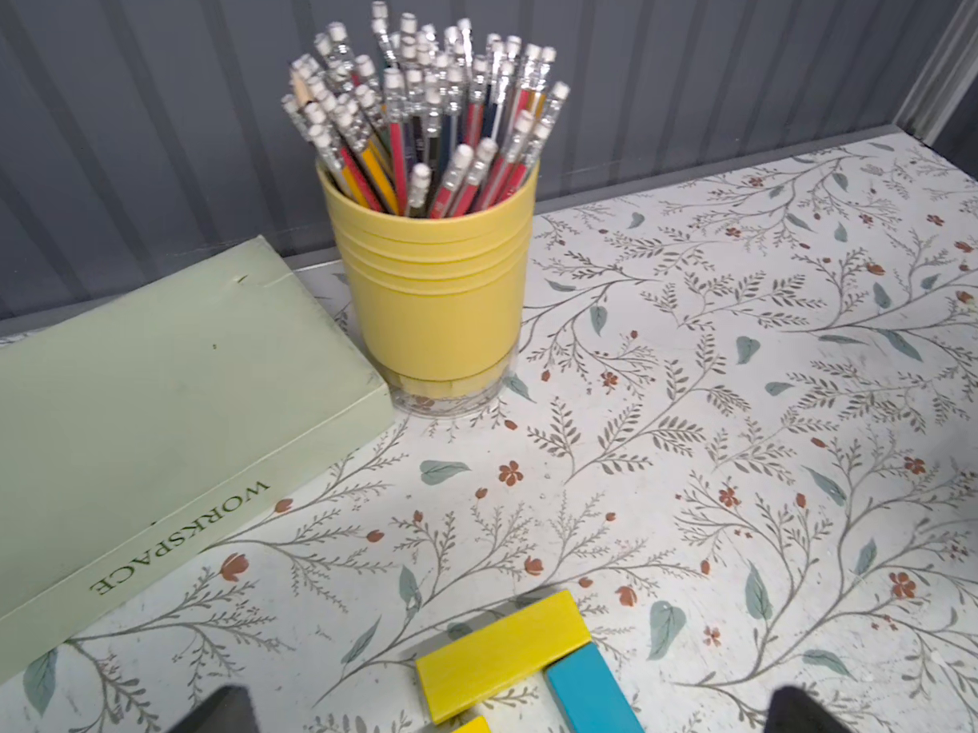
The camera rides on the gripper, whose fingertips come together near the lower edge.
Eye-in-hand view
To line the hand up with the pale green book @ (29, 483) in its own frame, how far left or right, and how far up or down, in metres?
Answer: 0.259 m to the left, 0.079 m down
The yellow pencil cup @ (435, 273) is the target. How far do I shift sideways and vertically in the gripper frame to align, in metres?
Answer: 0.036 m to the left, 0.021 m up
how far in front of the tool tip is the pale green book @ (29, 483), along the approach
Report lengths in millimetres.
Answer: 181 mm
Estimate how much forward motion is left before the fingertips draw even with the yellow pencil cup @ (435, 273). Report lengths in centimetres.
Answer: 20.9 cm
